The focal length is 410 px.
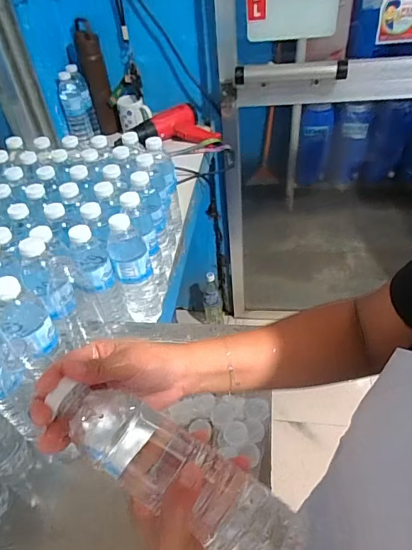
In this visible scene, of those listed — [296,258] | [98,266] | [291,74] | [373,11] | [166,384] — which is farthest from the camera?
[296,258]

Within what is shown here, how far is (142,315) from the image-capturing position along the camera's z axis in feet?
2.36

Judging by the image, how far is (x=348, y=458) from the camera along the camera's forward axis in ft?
1.04

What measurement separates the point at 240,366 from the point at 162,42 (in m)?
1.13

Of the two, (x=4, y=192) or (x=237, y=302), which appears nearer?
(x=4, y=192)

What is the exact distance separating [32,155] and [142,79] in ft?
1.90

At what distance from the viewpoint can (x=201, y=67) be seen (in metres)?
1.25

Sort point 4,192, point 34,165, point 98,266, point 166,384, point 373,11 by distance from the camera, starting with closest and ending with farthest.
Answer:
point 166,384 < point 98,266 < point 4,192 < point 34,165 < point 373,11

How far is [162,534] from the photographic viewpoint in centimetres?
24.1

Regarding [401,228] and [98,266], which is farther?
[401,228]

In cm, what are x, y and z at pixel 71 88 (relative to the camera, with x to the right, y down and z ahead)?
(-37.0, -50.6, 120.5)

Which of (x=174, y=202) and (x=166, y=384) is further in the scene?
(x=174, y=202)

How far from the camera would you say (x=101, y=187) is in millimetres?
701

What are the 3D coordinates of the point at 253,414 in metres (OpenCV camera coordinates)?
(0.063, 0.185, 0.517)

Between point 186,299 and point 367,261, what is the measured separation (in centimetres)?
98.7

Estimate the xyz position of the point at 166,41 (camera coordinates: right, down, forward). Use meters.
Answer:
(-0.108, -0.638, 1.228)

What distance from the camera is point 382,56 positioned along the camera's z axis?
1.14 m

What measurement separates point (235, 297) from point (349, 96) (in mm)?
905

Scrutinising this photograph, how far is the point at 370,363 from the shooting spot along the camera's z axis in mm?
426

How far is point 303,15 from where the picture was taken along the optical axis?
3.644ft

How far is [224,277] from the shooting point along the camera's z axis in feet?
5.77

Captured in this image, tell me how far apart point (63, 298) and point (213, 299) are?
115.3 centimetres

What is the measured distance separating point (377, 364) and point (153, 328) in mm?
368
